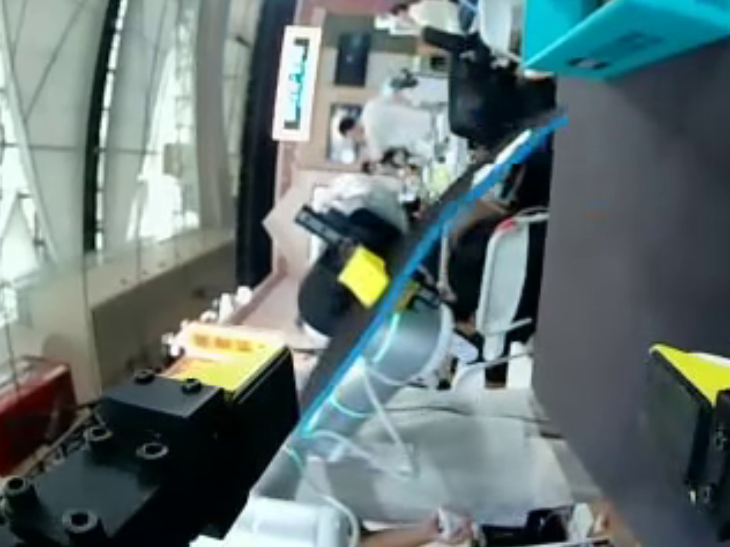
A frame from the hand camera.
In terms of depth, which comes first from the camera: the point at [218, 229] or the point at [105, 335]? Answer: point at [105, 335]
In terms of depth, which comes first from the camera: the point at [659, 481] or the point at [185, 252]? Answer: point at [659, 481]
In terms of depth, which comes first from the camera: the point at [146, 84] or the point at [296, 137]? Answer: point at [146, 84]
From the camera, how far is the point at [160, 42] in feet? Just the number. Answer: 18.9
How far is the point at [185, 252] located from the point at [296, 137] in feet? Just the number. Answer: 8.0
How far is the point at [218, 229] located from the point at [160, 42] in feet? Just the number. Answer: 10.1
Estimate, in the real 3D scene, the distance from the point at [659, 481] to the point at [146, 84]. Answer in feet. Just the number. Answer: 22.6
